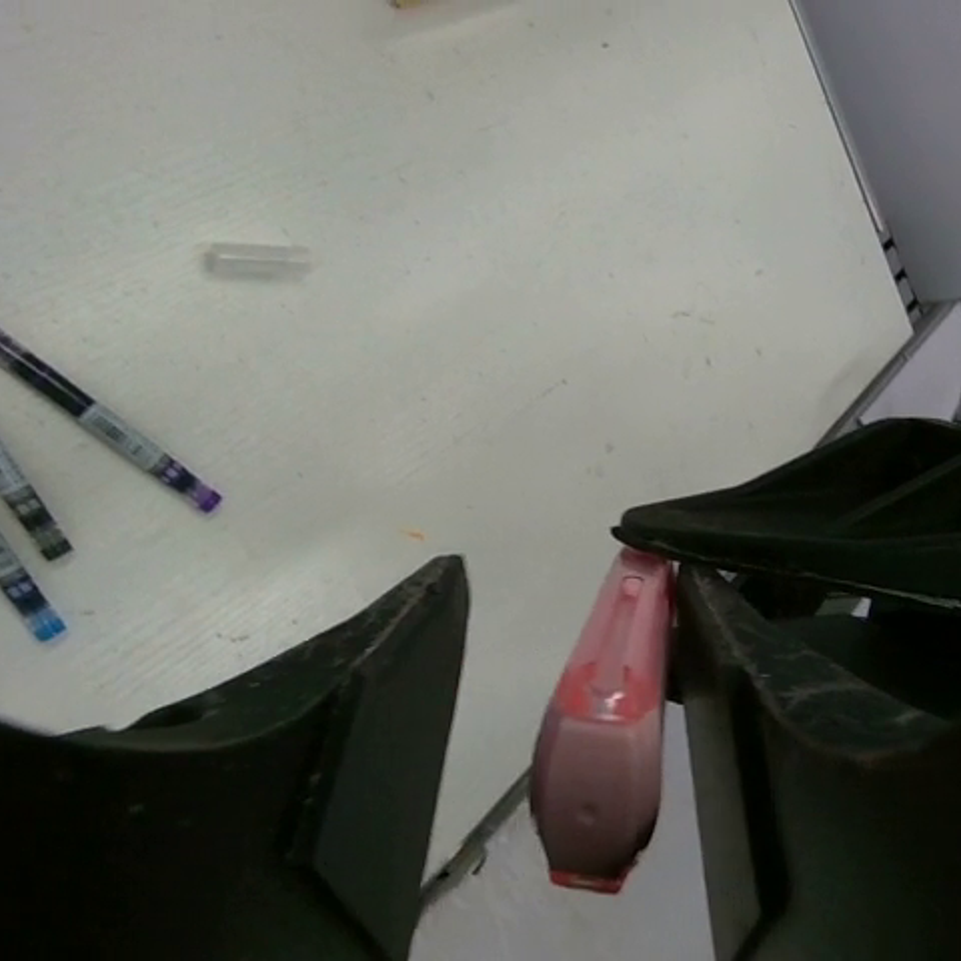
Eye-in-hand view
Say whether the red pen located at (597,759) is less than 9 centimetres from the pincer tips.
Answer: Yes.
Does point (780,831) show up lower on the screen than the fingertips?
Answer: Yes.
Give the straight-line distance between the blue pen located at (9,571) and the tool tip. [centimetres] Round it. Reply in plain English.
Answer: Straight-line range from the fingertips to the blue pen located at (9,571): 24 centimetres.
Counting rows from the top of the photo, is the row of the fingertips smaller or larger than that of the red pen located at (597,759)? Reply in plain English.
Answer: The row number is smaller for the fingertips.
